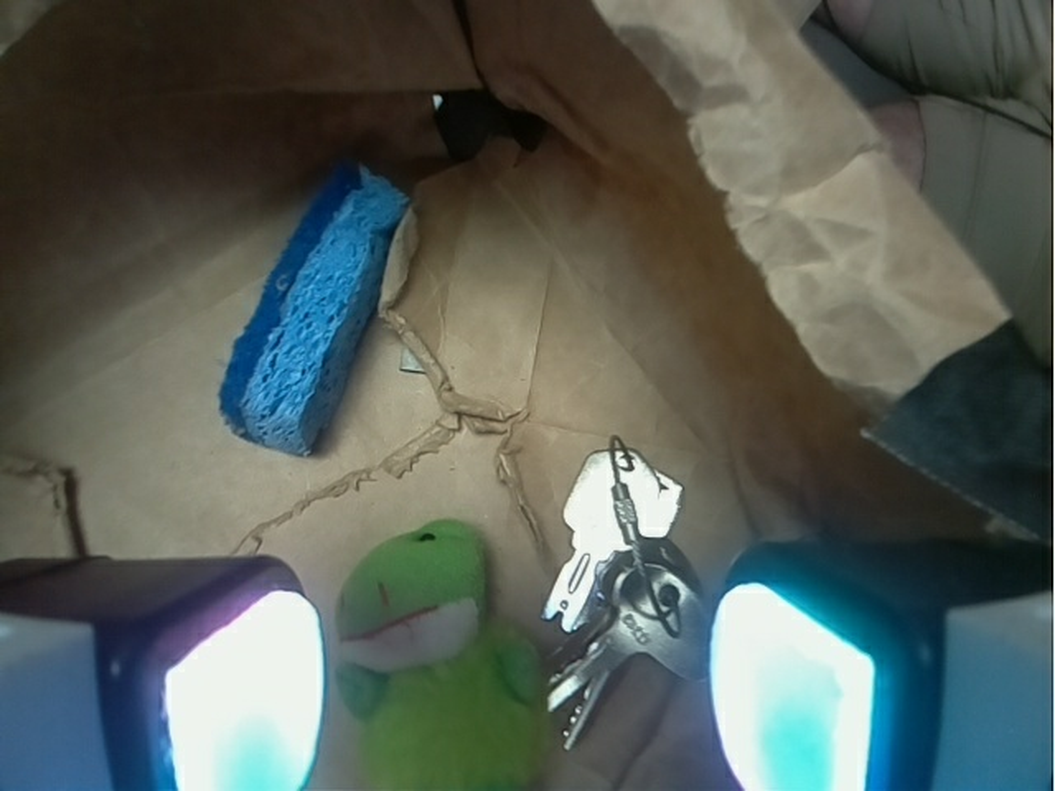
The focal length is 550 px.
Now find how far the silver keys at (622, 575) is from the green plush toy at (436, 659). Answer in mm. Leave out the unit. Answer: 58
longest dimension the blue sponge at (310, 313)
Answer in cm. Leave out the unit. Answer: 7.3
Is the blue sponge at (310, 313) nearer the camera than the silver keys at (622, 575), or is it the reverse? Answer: blue sponge
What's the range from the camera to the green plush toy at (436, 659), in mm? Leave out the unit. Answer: 114
